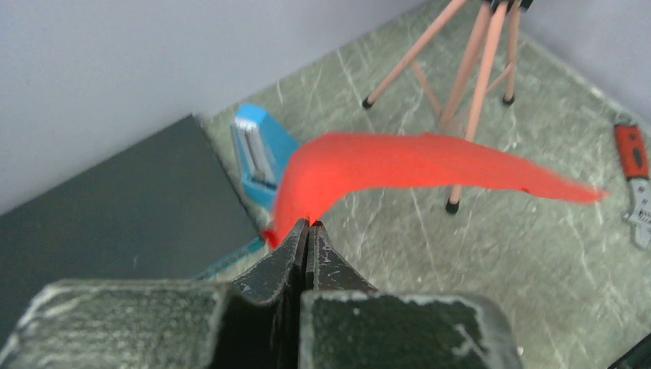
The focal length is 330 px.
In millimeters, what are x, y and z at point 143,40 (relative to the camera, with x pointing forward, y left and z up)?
(504, 278, 224)

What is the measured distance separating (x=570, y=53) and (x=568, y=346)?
1.846 ft

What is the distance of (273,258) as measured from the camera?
9.6 cm

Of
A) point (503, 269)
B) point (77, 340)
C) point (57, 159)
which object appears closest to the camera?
point (77, 340)

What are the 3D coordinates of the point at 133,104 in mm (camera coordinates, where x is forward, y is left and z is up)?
(574, 333, 142)

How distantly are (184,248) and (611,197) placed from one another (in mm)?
688

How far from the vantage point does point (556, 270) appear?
493 mm

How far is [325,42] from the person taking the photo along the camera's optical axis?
693mm

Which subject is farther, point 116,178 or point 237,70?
point 237,70

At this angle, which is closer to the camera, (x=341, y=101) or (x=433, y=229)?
(x=433, y=229)

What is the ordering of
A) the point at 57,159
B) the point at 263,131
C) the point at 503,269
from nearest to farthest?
the point at 263,131 → the point at 503,269 → the point at 57,159

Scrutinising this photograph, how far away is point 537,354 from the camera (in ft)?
1.48

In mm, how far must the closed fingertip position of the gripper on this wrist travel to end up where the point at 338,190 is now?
28

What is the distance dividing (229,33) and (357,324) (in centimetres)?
62.7

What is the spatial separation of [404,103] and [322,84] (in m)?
0.17

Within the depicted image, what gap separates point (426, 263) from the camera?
1.691ft

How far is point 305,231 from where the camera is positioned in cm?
12.2

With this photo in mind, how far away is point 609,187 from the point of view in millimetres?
537

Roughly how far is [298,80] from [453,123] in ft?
1.06

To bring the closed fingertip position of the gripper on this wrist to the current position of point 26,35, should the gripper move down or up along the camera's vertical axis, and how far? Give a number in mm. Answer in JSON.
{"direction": "up", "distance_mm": 213}

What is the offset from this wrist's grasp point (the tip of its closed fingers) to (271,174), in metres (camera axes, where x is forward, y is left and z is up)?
(0.350, 0.074, 0.036)

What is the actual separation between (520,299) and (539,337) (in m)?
0.05

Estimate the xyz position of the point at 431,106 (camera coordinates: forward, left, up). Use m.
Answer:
(0.636, -0.205, 0.154)

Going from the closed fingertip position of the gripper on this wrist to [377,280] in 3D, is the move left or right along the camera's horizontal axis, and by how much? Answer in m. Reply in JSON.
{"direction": "right", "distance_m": 0.088}

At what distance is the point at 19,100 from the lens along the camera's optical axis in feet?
1.57

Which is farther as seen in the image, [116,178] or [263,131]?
[116,178]

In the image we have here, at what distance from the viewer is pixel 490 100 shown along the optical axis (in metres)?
0.63
